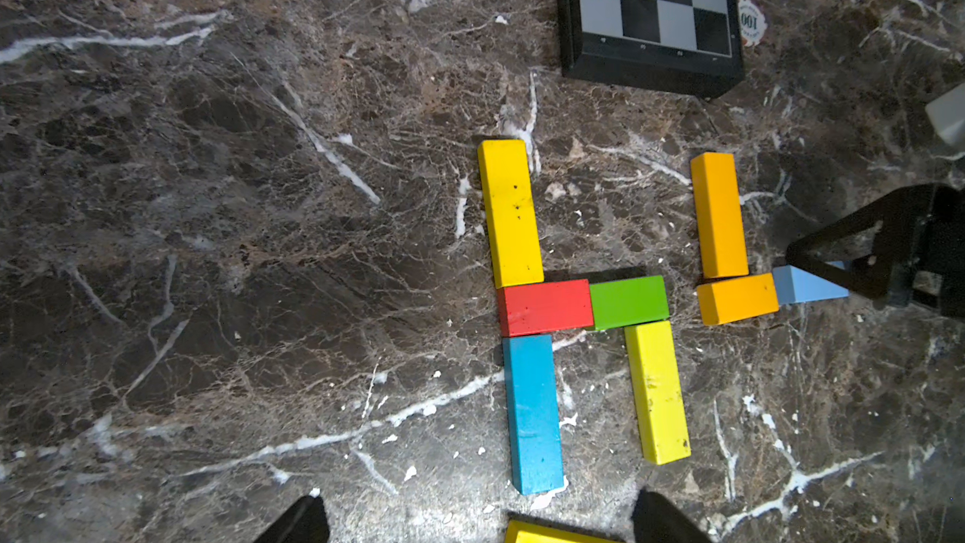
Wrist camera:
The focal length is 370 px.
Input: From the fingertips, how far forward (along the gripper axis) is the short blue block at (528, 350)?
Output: 13.0 centimeters more.
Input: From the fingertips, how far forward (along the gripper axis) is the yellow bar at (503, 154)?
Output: 19.0 centimeters more.
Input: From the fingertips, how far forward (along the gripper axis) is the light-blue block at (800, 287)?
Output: 19.9 centimeters more.
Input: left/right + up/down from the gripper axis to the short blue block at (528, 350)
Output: It's 3.3 centimeters to the right and 4.1 centimeters down in the gripper's frame.
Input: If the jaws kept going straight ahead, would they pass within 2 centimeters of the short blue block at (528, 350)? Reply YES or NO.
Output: NO
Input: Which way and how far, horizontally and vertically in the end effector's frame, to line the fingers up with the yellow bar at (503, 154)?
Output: The alignment correction needed for the yellow bar at (503, 154) in the gripper's own frame is 1.8 centimeters to the right and 6.1 centimeters up.
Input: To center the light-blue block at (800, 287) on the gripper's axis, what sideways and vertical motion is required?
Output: Aligning the claw with the light-blue block at (800, 287) in the gripper's frame takes 25.6 centimeters to the right and 3.2 centimeters down.
